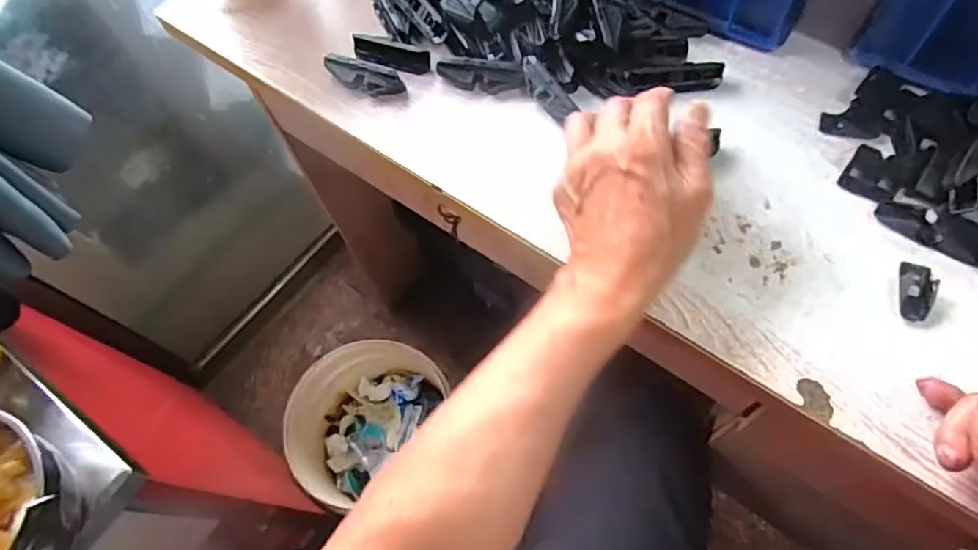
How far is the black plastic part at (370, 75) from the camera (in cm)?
49.8
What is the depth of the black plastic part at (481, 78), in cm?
48.9
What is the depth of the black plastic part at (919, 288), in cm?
37.9
